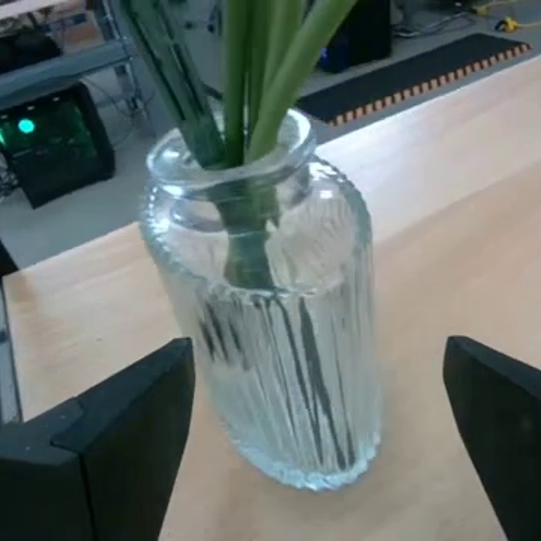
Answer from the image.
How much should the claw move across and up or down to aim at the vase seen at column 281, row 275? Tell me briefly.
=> I'd say 0.01 metres to the left and 0.02 metres up.
